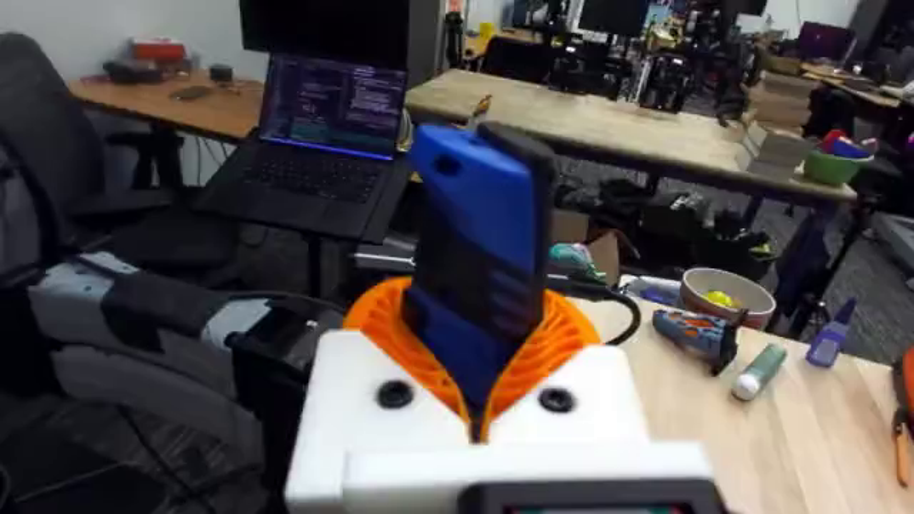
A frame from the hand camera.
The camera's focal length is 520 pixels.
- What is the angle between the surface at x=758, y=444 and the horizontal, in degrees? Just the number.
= 0
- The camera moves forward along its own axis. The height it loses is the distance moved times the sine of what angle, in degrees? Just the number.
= 27
